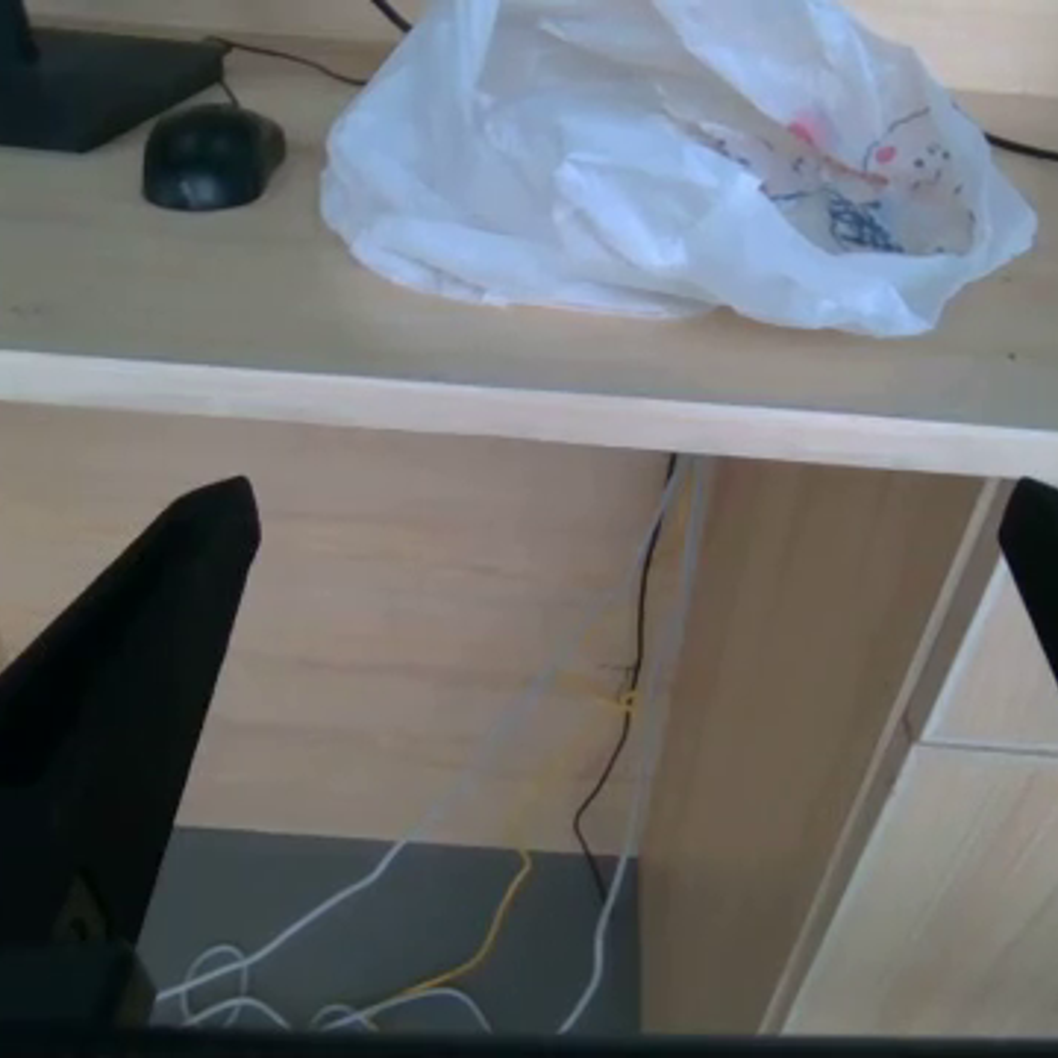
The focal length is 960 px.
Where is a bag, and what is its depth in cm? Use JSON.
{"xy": [659, 148], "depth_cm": 28.0}
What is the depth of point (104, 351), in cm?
30.4
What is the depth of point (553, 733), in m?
1.039
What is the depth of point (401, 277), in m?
0.352
